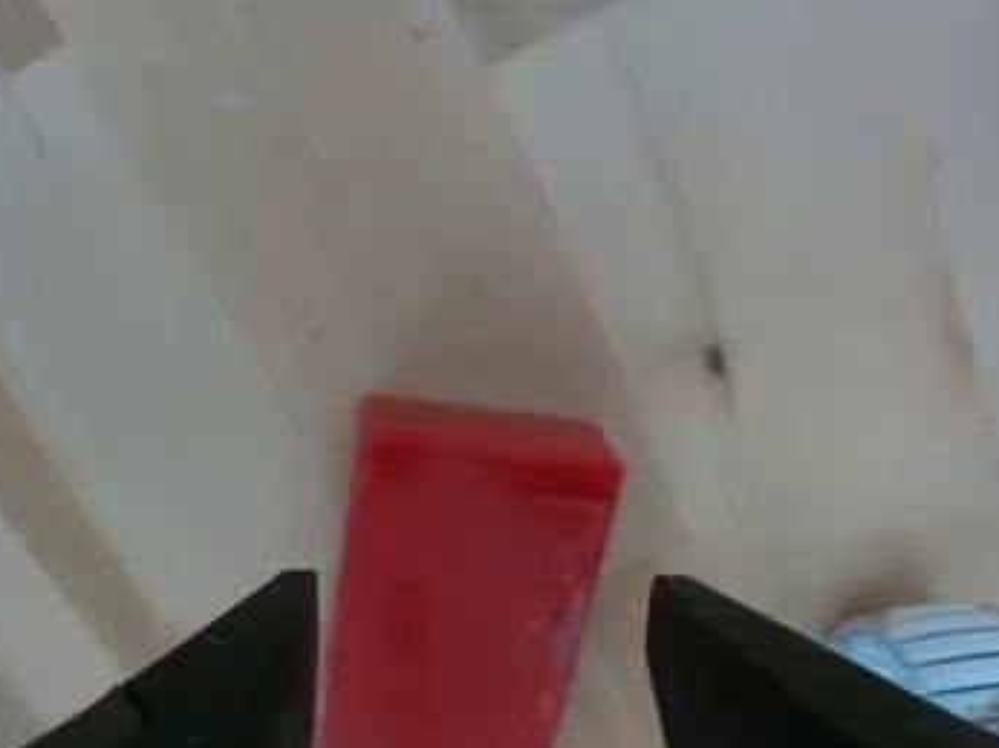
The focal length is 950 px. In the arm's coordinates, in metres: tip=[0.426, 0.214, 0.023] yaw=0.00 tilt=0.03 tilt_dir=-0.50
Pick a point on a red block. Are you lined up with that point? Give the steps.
Red block: at (463, 616)
Going straight down, the gripper lands at: (476, 556)
Offset right in the image ≈ -0.002 m
Offset up in the image ≈ -0.009 m
Image right, in the arm's axes = (cos(yaw), sin(yaw)) = (cos(0.00), sin(0.00)) = (1.000, 0.000)
Image up, in the arm's axes = (-sin(yaw), cos(yaw)) = (0.000, 1.000)
Move = offset right × image right + offset up × image up = -0.002 × (1.000, 0.000) + (-0.009) × (0.000, 1.000) = (-0.002, -0.009) m
Goal = tip + move = (0.426, 0.214) + (-0.002, -0.009) = (0.424, 0.205) m
Length of the move = √((-0.002)² + (-0.009)²) = 0.009 m
Lined up (within 0.02 m)? 0.009 < 0.02, so yes
